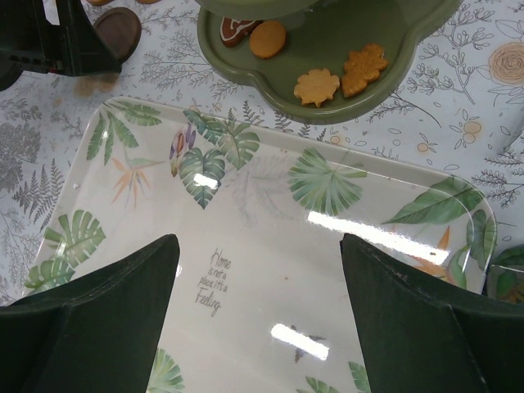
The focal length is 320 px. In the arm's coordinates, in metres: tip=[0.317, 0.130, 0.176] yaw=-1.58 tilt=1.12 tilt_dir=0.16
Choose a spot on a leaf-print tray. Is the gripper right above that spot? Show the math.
Leaf-print tray: pixel (270, 188)
Going straight down, the gripper lands at: (317, 257)
Gap right in the image ≈ -0.045 m
Gap up in the image ≈ 0.068 m
Image right, in the arm's axes = (cos(yaw), sin(yaw)) = (cos(-1.58), sin(-1.58)) = (-0.009, -1.000)
Image up, in the arm's axes = (-sin(yaw), cos(yaw)) = (1.000, -0.009)
Move = gap right × image right + gap up × image up = -0.045 × (-0.009, -1.000) + 0.068 × (1.000, -0.009) = (0.068, 0.044) m
Goal = tip + move = (0.317, 0.130) + (0.068, 0.044) = (0.385, 0.174) m
Distance to move = √(0.068² + 0.044²) = 0.081 m
Lined up (within 0.02 m)? 0.081 ≥ 0.02, so no
